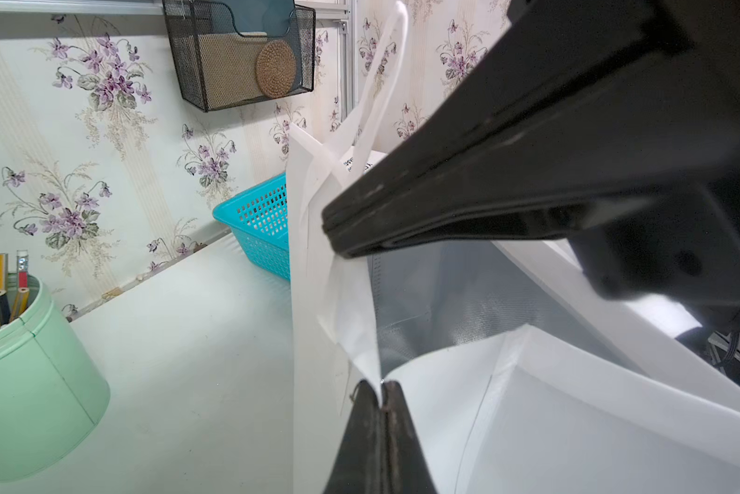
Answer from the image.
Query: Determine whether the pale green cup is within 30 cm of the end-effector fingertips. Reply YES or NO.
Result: NO
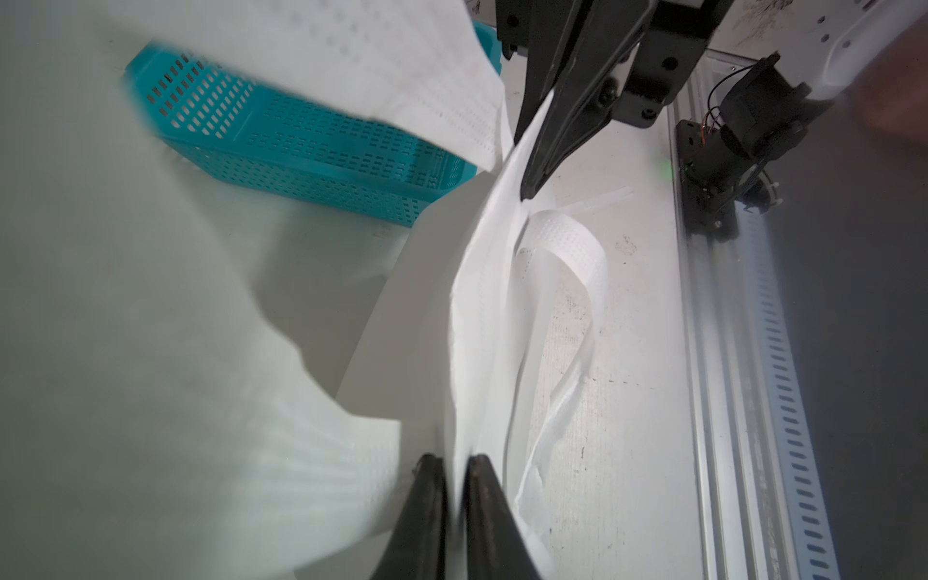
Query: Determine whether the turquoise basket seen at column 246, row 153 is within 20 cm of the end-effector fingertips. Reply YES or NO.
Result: NO
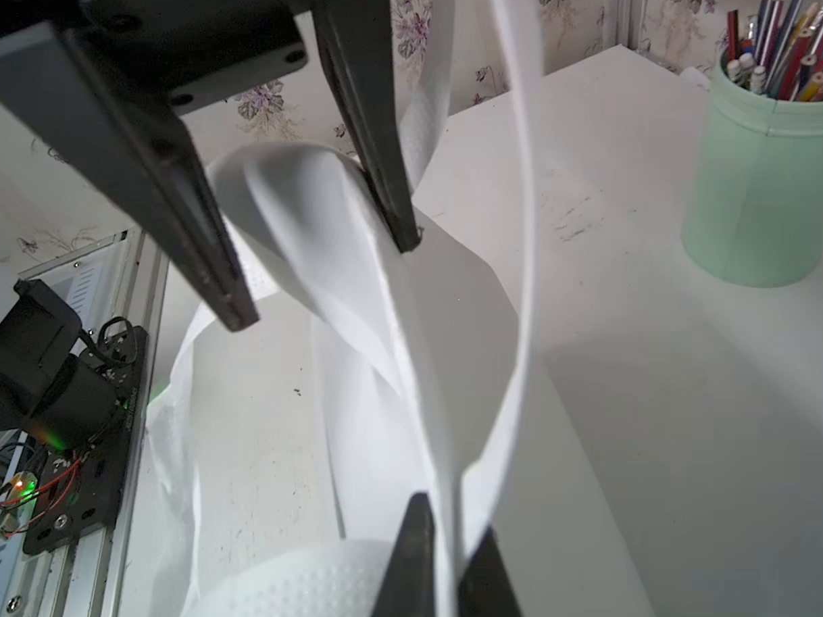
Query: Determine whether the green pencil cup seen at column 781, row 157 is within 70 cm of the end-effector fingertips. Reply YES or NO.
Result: YES
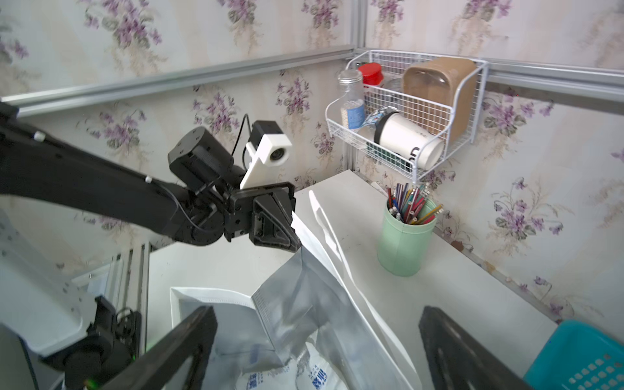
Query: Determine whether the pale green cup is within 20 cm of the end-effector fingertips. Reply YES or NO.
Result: NO
